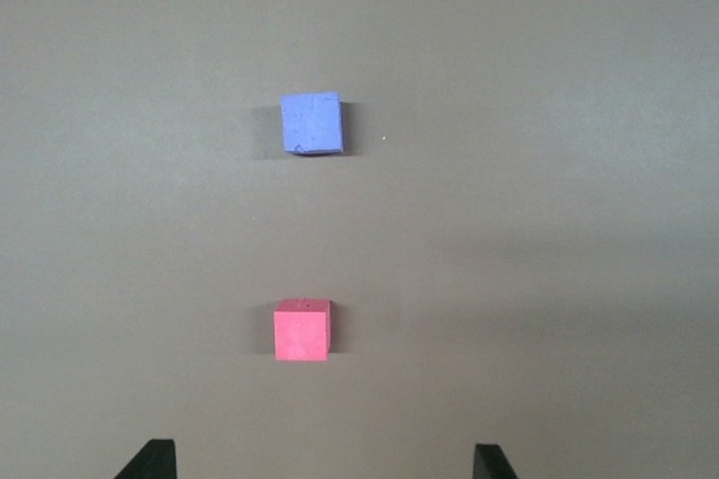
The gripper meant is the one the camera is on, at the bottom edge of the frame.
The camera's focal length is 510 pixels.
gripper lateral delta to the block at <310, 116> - 4.0 centimeters to the left
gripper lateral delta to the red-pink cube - 5.3 centimeters to the left
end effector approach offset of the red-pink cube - 41.8 centimeters
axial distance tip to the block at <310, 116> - 39.3 centimeters
